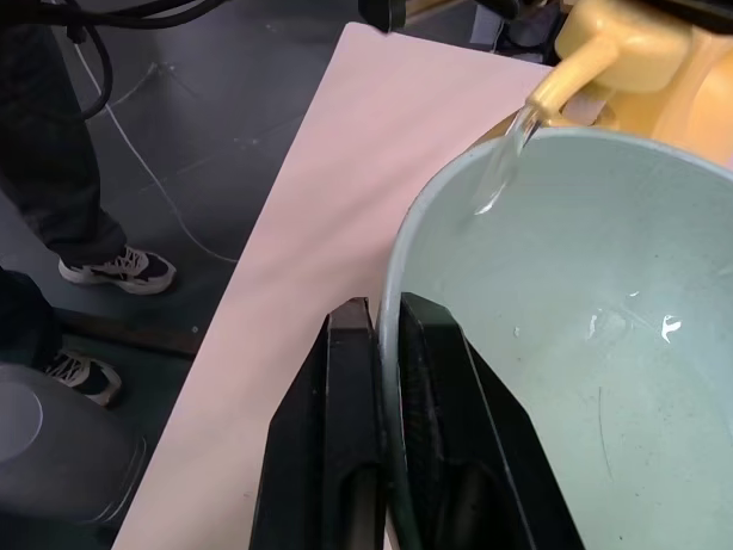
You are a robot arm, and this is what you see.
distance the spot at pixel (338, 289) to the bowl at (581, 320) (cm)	17.5
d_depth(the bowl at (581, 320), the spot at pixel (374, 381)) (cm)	7.6
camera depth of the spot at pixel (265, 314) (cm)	27.8
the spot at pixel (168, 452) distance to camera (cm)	22.6
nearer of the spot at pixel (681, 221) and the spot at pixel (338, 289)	spot at pixel (681, 221)
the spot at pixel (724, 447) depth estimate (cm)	13.6
